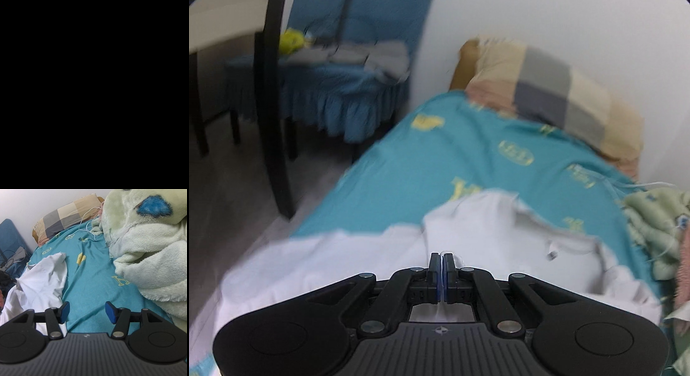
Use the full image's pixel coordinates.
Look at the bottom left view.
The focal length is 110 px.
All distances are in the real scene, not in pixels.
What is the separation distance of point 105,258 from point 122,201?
0.713 feet

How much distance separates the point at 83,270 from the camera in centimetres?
35.7

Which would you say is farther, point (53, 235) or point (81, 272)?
point (53, 235)

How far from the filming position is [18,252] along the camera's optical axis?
997 mm

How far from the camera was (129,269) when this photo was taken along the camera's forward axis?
0.138 metres

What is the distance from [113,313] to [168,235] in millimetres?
133

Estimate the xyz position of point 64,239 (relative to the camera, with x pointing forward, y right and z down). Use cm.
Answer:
(67.0, -19.9, -29.2)

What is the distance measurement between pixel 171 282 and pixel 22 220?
138.9 cm

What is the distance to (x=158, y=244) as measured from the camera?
0.404 ft

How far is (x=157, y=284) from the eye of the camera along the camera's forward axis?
0.111m

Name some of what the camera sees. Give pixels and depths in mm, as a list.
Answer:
- shirt (42, 278): 337 mm
- checked pillow (68, 216): 770 mm

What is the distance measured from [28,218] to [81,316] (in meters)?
1.253

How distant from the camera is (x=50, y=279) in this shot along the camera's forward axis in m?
0.324

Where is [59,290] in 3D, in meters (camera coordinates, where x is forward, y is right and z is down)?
(0.291, -0.097, 0.024)

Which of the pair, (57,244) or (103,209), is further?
(57,244)

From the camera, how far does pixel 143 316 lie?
0.080 metres

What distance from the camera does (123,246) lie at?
172mm

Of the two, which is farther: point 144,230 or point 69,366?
point 144,230
